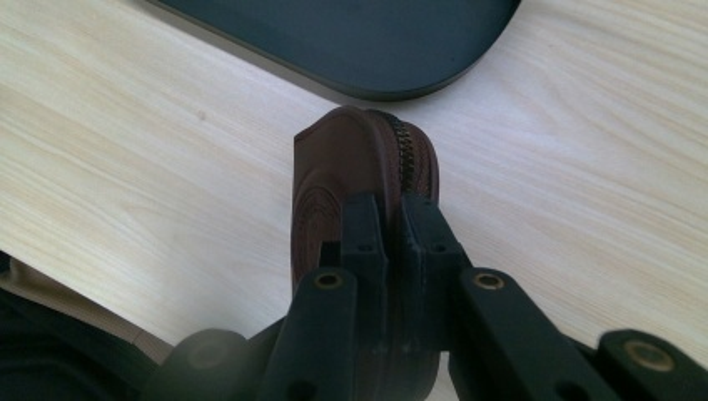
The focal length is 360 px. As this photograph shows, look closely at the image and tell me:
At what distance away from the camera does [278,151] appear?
0.761 ft

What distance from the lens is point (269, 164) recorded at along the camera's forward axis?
23.3 cm

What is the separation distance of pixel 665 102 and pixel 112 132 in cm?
34.5

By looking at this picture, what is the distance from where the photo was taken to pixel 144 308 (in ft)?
0.82

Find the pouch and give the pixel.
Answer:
(359, 186)

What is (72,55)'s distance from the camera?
24.2cm

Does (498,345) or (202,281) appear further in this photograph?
(202,281)

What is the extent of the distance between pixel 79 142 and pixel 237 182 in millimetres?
116

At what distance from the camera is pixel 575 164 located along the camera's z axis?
21.6 centimetres

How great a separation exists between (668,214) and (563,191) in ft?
0.20

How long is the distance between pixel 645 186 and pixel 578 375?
0.22 m

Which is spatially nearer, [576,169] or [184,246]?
[576,169]

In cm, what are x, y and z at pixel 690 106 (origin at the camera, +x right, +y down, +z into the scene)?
(19.4, -5.4, 20.8)

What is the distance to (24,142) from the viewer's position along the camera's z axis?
0.25m

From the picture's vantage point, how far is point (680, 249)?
0.702ft

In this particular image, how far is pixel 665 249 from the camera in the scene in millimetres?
215

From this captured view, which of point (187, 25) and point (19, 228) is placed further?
point (19, 228)

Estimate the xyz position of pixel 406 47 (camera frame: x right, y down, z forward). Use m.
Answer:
(0.032, -0.092, 0.217)
